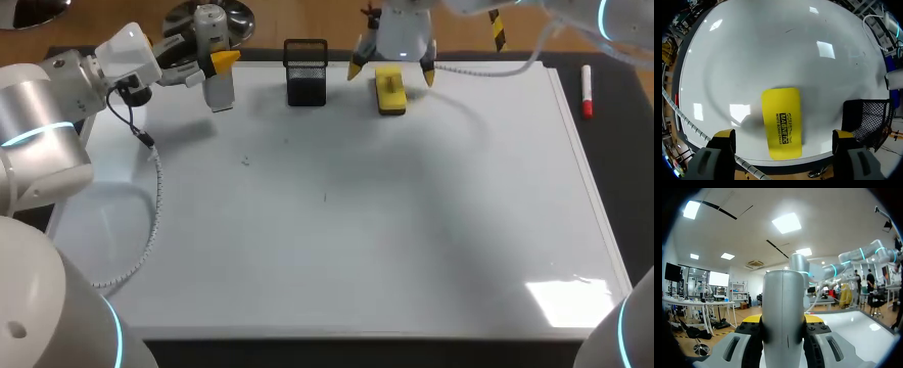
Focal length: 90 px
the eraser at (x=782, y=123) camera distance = 10 cm
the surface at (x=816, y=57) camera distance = 14 cm
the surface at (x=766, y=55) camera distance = 14 cm
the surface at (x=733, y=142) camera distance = 7 cm
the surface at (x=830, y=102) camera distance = 14 cm
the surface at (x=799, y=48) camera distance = 14 cm
